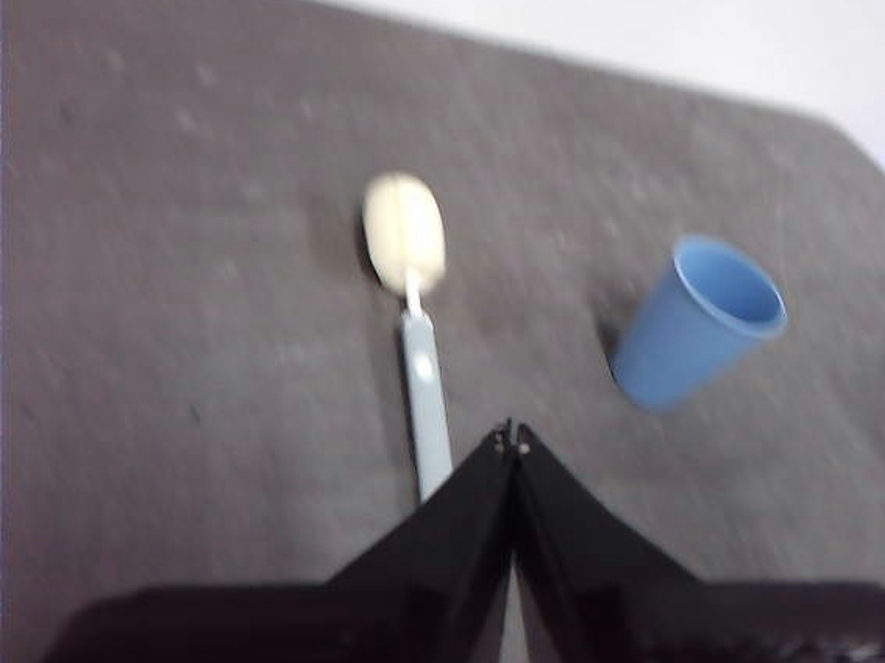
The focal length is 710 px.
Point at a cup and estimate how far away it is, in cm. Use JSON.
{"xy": [709, 339], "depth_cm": 43.5}
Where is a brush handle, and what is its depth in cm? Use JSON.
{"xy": [428, 417], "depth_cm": 39.9}
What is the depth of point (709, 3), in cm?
90.5
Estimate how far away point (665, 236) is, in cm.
69.4
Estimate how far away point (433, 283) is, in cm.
46.4
